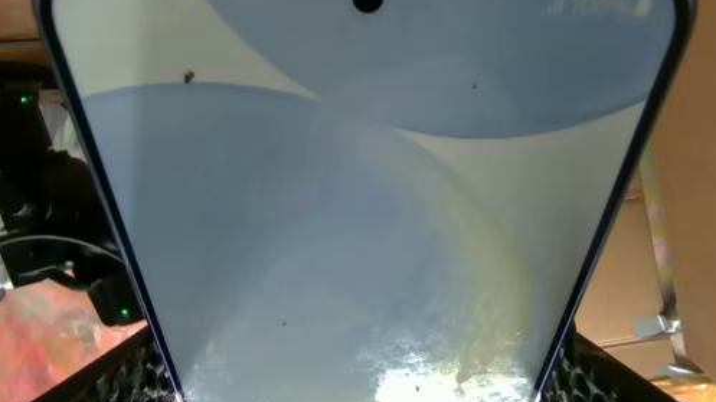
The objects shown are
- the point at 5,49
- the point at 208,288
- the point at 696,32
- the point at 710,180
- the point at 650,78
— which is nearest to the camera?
the point at 650,78

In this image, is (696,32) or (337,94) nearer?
(337,94)

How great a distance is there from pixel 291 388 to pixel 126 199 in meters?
0.050

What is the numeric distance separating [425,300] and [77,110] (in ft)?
0.199

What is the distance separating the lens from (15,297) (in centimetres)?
130.1

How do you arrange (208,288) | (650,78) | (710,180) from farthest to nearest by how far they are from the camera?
(710,180)
(208,288)
(650,78)

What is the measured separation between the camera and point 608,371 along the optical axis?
7.3 cm

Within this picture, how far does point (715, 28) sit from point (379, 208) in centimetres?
69.4

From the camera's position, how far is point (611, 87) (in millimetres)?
60

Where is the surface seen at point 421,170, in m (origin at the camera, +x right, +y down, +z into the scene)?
(0.009, -0.004, 0.067)

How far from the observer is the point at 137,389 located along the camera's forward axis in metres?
0.079

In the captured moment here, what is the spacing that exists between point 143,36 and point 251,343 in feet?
0.184

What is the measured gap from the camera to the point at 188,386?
0.313ft

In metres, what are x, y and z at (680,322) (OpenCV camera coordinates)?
(0.615, 0.231, 0.879)

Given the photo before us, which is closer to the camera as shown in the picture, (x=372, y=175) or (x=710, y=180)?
(x=372, y=175)

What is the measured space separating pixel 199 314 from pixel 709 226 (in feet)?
2.715

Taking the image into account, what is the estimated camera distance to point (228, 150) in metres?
0.066

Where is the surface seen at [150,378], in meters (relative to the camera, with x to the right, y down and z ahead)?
(-0.036, 0.031, 0.083)

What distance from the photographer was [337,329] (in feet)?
0.282

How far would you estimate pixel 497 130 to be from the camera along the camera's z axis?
64 mm

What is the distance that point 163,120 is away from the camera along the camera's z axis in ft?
0.210

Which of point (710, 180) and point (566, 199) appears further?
point (710, 180)

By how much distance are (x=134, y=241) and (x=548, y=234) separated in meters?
0.066
